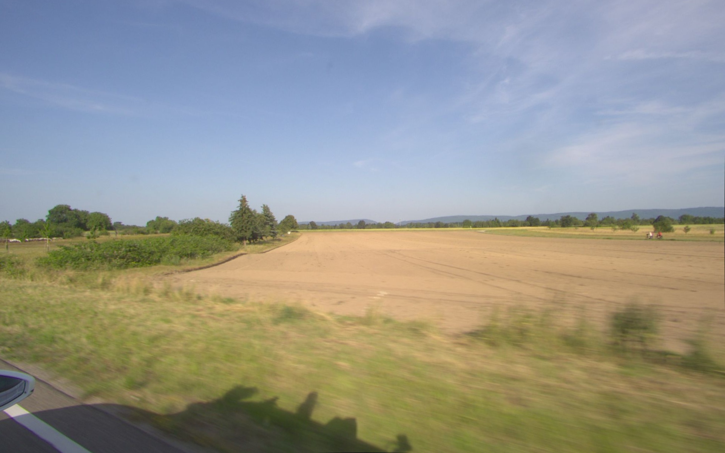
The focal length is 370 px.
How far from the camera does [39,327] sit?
21.1ft

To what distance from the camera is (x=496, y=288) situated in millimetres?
14160

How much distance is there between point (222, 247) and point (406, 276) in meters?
27.8

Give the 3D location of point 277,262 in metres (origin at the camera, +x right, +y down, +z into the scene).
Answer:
(-7.25, 2.37, 31.59)

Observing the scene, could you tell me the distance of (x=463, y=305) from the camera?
35.5 ft

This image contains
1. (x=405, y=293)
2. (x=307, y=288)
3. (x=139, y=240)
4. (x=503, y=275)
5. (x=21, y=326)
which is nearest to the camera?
(x=21, y=326)

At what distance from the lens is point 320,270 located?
23.8m

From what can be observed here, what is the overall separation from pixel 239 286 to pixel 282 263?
14.0 meters

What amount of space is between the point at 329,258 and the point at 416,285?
19.8 m

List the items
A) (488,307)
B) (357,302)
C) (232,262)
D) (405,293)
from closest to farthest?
1. (488,307)
2. (357,302)
3. (405,293)
4. (232,262)

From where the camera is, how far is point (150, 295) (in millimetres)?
11888

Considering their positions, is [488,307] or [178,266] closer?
[488,307]

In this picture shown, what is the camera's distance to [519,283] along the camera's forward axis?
15250mm

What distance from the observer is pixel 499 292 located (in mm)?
13120

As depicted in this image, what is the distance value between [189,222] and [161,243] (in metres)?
16.2

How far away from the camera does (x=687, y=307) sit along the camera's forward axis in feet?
32.0

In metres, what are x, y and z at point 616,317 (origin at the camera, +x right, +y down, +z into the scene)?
(6.01, 1.92, 8.78)

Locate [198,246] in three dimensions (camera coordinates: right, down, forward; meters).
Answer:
(-16.05, 1.25, 36.12)

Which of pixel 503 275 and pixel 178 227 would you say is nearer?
pixel 503 275

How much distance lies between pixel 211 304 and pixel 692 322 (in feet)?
37.3

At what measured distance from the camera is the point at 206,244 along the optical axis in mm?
38701

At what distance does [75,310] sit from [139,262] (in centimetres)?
2050

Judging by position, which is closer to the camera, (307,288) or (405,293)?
(405,293)
